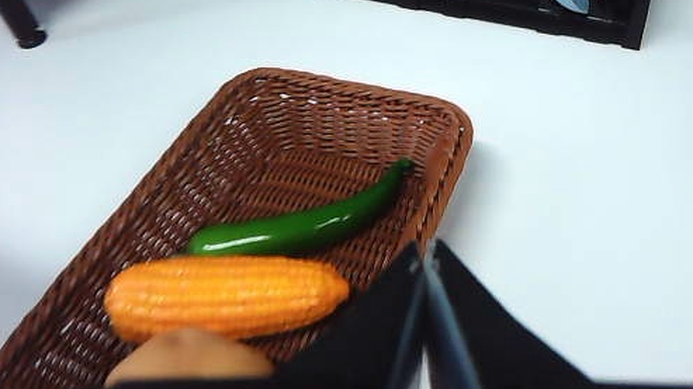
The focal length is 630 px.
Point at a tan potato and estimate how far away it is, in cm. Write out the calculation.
Pixel: (189, 358)
Endpoints: (122, 359), (257, 351)
Apparent span = sqrt((257 - 122)**2 + (359 - 351)**2) = 135 px
Real span ~ 6.8 cm
Distance = focal length * real span / apparent span = 630 * 6.8 / 135 = 31.7 cm
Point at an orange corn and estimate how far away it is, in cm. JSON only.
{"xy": [225, 297], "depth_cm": 35.8}
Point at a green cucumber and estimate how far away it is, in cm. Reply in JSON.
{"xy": [302, 226], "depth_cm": 40.6}
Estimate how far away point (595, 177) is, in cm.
47.8
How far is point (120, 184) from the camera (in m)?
0.503
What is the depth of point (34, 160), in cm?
52.8
